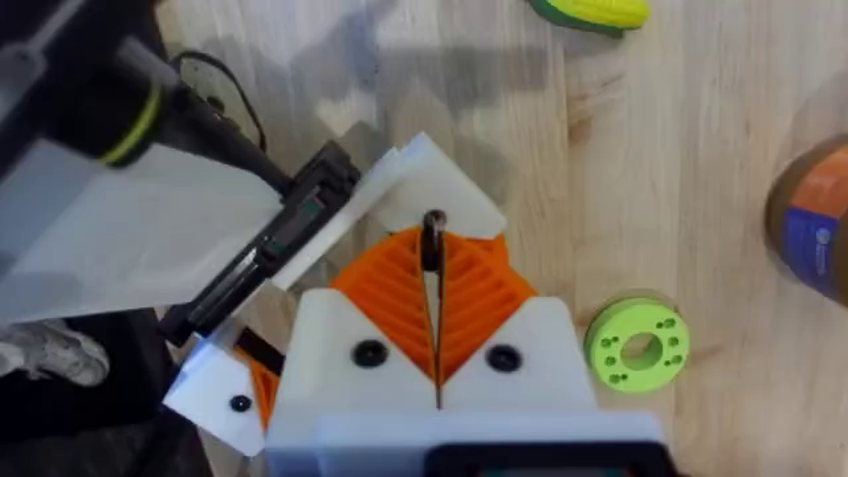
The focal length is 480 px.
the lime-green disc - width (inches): 3
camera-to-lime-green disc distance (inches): 16
